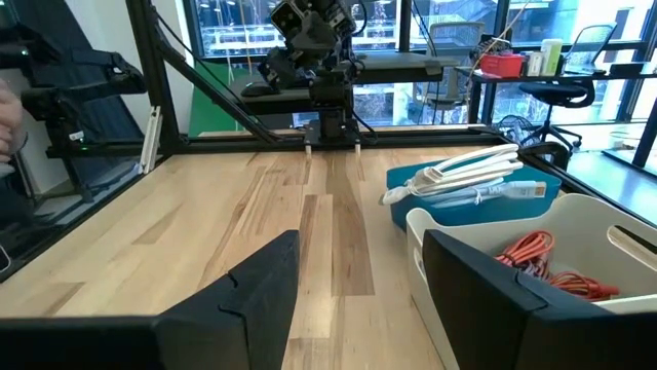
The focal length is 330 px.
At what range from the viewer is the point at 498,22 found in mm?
3187

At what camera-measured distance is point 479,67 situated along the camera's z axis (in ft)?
7.39

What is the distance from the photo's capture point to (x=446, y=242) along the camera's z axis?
0.09 metres

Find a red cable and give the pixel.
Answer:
(539, 262)

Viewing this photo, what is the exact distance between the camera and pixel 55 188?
8.523 ft

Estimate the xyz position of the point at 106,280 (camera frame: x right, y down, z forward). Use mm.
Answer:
(-247, 102, 356)

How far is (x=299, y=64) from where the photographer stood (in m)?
0.54

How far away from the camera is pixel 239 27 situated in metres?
3.23

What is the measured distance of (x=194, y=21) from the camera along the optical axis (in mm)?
3221

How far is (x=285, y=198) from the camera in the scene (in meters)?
0.52

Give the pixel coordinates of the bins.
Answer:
(437, 292)

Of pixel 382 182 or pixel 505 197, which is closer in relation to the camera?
pixel 505 197

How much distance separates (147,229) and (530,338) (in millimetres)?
487

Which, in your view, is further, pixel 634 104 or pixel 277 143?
pixel 634 104

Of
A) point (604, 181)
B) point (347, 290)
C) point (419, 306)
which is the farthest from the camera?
point (604, 181)

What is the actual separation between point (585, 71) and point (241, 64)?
9.491ft

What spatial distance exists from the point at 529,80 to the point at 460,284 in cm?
240.9

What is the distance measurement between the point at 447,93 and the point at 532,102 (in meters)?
1.19

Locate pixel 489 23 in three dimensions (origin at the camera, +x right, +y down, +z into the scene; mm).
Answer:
(1486, -1571, 3200)
